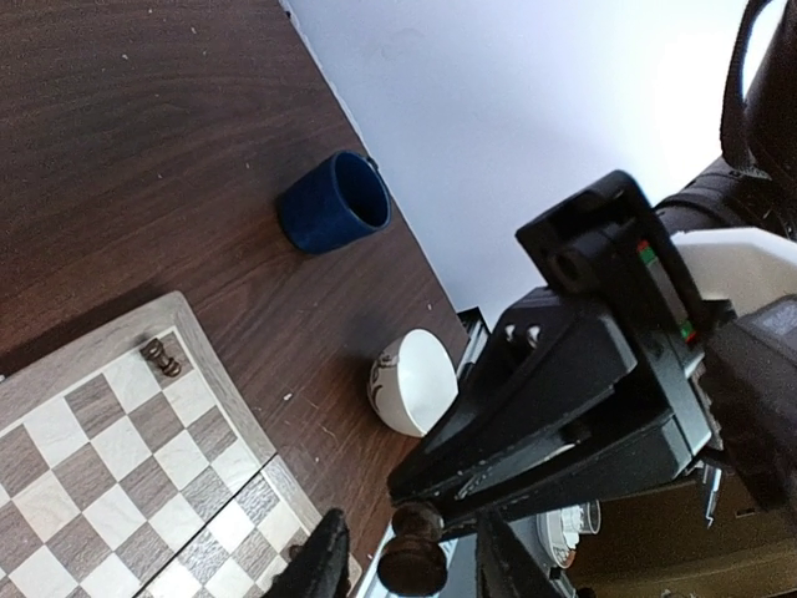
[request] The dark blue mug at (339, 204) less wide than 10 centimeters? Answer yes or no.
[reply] Yes
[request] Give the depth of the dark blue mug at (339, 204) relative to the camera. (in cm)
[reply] 36.7 centimeters, roughly.
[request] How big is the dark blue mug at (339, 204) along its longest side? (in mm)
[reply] My estimate is 114 millimeters.
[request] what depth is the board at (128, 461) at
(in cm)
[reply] About 20.3 centimeters from the camera.
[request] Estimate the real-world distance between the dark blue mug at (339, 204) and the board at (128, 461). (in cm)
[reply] The distance is about 27.0 centimeters.
